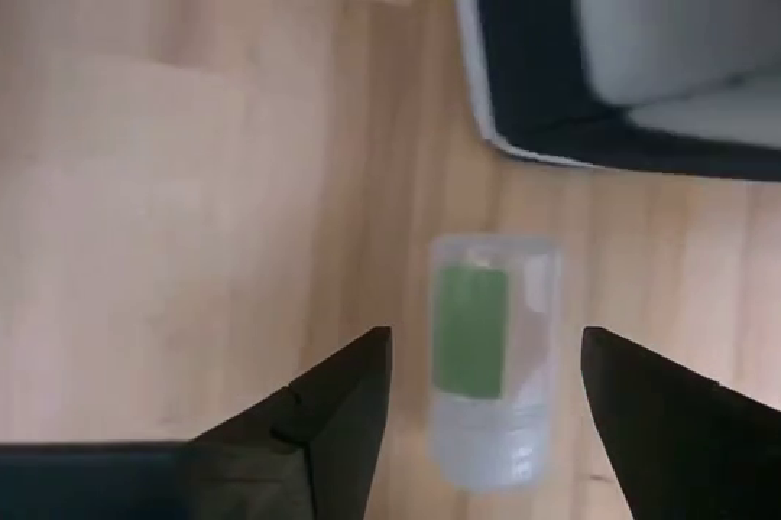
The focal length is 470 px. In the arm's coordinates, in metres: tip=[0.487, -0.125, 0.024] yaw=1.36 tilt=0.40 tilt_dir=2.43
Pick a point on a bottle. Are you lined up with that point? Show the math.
Bottle: at (493, 269)
Going straight down, the gripper lands at: (486, 336)
Offset right in the picture ≈ 0.002 m
Offset up in the picture ≈ 0.017 m
Picture right, in the arm's axes = (cos(yaw), sin(yaw)) = (cos(1.36), sin(1.36)) = (0.209, 0.978)
Picture up, in the arm's axes = (-sin(yaw), cos(yaw)) = (-0.978, 0.209)
Move = offset right * picture right + offset up * picture up = 0.002 * (0.209, 0.978) + 0.017 * (-0.978, 0.209) = (-0.016, 0.006) m
Target = tip + move = (0.487, -0.125) + (-0.016, 0.006) = (0.471, -0.119) m
Length of the move = sqrt((-0.016)^2 + 0.006^2) = 0.017 m
Lined up (within 0.02 m)? 0.017 < 0.02, so yes
